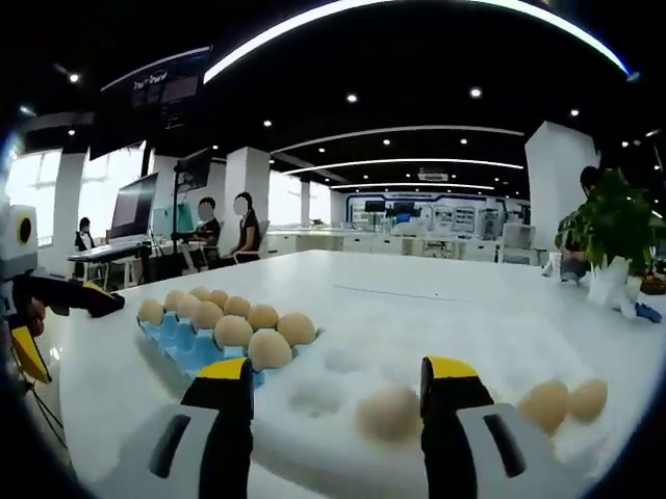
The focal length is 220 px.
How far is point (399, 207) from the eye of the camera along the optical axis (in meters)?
5.429

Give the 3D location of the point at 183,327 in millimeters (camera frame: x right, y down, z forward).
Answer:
(-175, 80, 197)

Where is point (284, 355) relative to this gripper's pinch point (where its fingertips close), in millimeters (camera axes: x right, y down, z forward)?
(-55, 26, 40)

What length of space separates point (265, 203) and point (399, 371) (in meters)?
5.028

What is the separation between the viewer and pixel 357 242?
9.453ft

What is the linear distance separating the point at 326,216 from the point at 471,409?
596.4 centimetres

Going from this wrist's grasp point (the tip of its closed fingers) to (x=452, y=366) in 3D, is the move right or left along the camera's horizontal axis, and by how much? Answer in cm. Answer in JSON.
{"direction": "right", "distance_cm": 4.4}

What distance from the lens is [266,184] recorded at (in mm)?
4660

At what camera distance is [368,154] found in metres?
5.046

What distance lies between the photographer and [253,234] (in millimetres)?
2186

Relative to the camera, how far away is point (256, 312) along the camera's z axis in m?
0.228

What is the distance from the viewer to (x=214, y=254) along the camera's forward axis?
7.929 ft

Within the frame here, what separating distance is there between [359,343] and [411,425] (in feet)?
0.367

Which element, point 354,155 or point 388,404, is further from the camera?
point 354,155

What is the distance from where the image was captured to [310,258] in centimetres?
94.0

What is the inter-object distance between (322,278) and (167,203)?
475.7cm

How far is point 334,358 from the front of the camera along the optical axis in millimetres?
180

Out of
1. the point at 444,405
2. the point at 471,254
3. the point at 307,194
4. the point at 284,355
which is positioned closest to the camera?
the point at 444,405

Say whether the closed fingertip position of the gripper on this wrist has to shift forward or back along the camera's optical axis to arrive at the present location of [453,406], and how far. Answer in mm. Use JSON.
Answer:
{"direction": "back", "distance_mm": 70}

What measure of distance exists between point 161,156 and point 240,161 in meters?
1.911

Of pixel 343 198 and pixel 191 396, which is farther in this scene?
pixel 343 198

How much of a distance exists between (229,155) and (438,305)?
16.913 feet

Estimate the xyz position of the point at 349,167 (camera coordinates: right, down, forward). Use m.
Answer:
(0.342, -2.496, 5.713)

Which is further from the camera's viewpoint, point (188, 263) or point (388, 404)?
point (188, 263)

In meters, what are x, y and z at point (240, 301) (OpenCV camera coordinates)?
(-0.118, 0.054, 0.250)

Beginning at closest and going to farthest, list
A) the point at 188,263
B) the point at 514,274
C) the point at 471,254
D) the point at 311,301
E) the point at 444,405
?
the point at 444,405, the point at 311,301, the point at 514,274, the point at 188,263, the point at 471,254

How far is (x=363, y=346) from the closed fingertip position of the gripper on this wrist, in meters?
0.079
